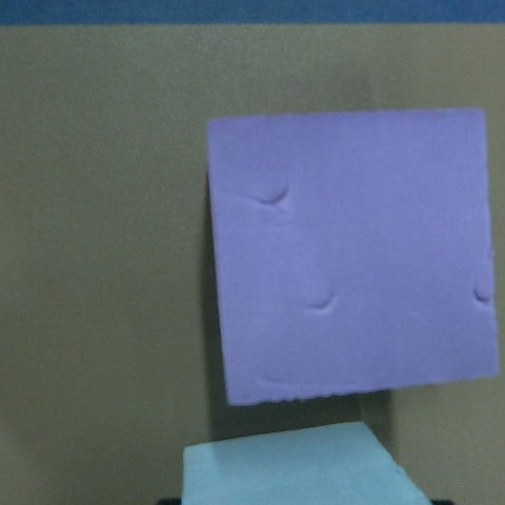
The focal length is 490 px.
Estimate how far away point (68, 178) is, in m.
0.15
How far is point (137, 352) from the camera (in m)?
0.16
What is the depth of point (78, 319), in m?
0.15
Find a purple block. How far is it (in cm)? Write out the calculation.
Position in the image: (351, 221)
Edges: (345, 112), (361, 392)
Apparent size = √((361 − 345)² + (392 − 112)²) = 280 px
Physical size ≈ 5.9 cm
Depth = focal length × physical size ÷ apparent size = 490 × 5.9 ÷ 280 = 10.3 cm
